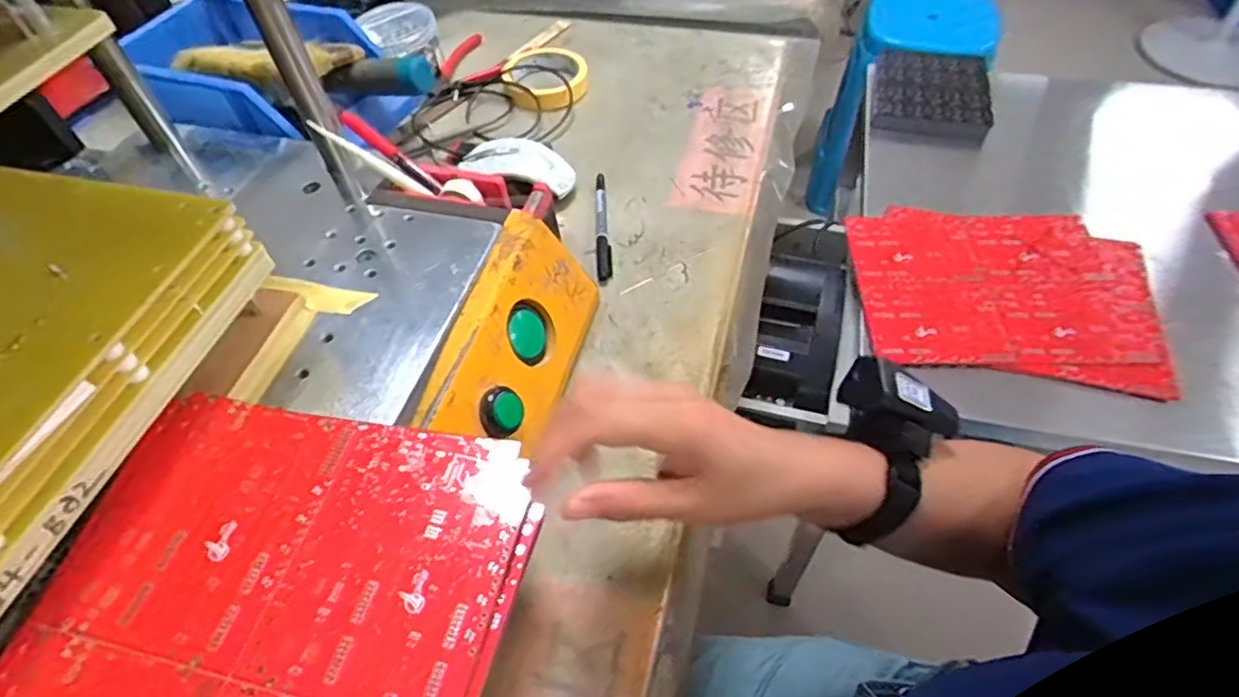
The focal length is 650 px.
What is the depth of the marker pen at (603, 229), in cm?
60.6
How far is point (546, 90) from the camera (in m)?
0.73
